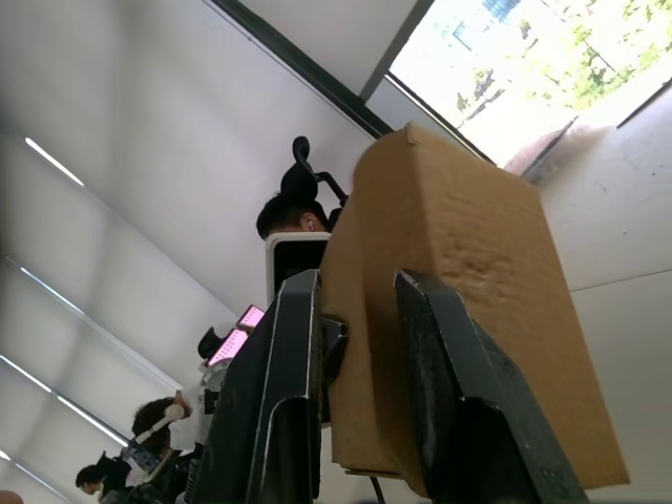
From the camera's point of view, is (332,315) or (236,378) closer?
(236,378)

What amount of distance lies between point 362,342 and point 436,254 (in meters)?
0.029

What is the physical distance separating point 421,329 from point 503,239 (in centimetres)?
5.4

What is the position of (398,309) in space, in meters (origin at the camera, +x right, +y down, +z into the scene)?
(0.014, 0.014, 0.095)

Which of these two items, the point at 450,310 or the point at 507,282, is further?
the point at 507,282

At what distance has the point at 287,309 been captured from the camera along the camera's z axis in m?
0.078

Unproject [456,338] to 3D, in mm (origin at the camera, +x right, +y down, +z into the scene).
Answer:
(20, 15, 68)

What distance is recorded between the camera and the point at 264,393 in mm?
62

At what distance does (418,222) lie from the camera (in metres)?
0.105

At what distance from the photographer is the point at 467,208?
0.373ft

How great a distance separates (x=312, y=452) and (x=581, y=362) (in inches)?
3.30

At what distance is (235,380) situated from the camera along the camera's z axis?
65 millimetres

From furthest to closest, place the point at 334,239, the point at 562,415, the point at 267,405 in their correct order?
the point at 334,239, the point at 562,415, the point at 267,405

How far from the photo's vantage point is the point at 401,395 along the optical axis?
0.089m

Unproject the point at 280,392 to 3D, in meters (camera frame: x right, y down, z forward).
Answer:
(-0.008, 0.021, 0.062)

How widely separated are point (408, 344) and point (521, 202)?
7.5 centimetres

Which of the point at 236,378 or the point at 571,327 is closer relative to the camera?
the point at 236,378

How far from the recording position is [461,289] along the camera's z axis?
98 millimetres

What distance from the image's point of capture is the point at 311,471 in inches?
2.52

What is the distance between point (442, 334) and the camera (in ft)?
0.224

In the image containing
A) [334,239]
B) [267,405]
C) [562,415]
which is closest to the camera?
[267,405]

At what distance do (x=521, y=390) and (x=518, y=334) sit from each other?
42mm

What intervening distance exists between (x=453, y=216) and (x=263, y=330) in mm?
61
